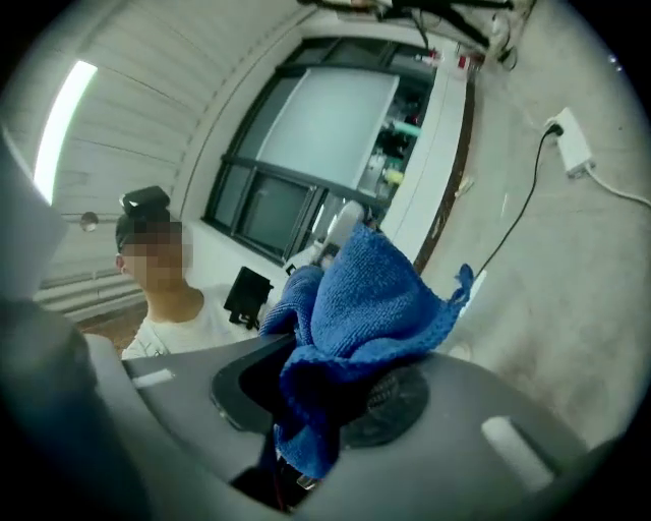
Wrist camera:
How much distance separates the camera from pixel [304, 172] in meters? Answer in JSON.

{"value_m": 1.51}

Check if pixel [400, 224] is closer to camera than pixel [205, 215]. Answer in JSON.

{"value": true}

I'm trying to figure out how much farther back pixel [381, 200] is than pixel [438, 153]. Any idea in meters? Answer in JSON.

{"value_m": 0.44}

What's the camera's distance to pixel [410, 211] in meters? Answer in JSON.

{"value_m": 0.98}

